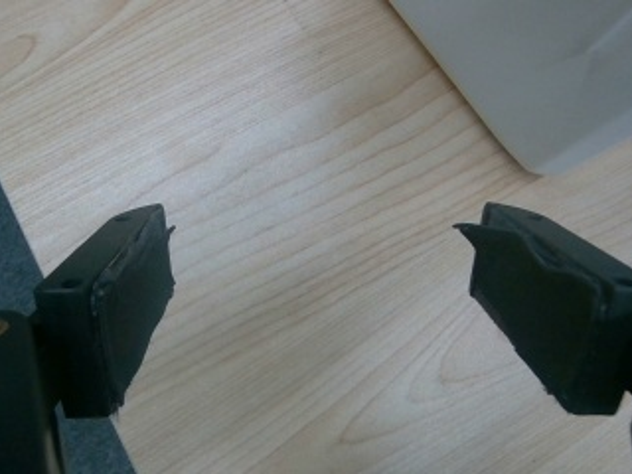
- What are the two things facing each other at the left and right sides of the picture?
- They are the black fingers of a gripper.
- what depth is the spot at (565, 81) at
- 14.9 centimeters.
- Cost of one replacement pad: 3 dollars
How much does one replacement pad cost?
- 3 dollars
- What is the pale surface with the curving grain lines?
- It is a wood-grain tabletop.
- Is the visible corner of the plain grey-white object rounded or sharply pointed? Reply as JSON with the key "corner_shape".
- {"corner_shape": "rounded"}
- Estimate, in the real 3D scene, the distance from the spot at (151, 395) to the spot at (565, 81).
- 18.8 centimeters.
